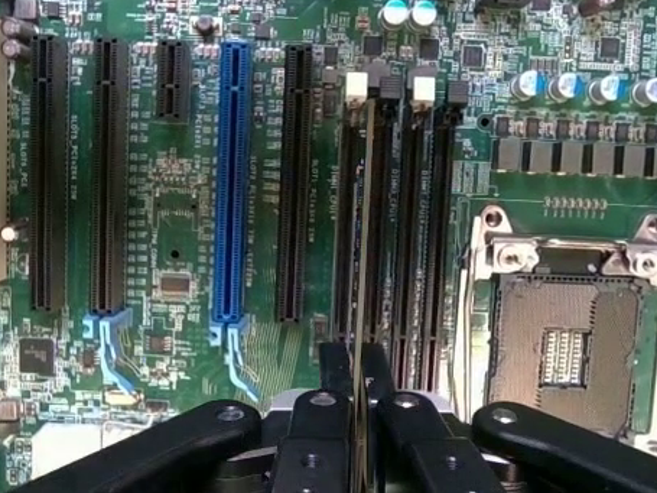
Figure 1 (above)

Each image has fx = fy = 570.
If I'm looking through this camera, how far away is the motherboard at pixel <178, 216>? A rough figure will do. 191 mm.
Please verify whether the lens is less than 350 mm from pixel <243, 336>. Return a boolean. True
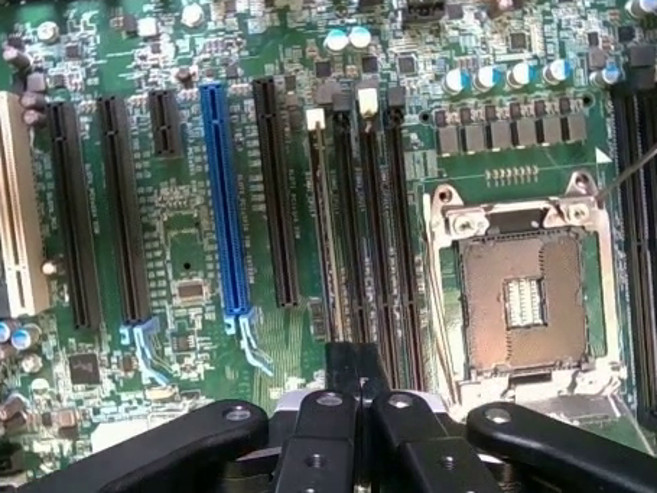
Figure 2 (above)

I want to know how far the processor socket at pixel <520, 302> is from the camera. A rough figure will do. 237 mm.
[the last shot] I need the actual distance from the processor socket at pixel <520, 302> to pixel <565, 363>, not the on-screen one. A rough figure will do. 31 mm.
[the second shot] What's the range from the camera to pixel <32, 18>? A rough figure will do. 219 mm.
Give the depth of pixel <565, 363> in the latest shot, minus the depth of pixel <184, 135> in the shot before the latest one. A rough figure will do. 51 mm.
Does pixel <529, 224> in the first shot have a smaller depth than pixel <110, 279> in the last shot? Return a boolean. True
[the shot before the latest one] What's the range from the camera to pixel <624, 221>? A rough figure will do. 197 mm.
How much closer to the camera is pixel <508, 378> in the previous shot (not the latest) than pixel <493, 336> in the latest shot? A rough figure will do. 36 mm.
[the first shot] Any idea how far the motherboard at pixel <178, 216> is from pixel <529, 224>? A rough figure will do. 120 mm.
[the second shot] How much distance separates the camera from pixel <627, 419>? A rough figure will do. 240 mm.
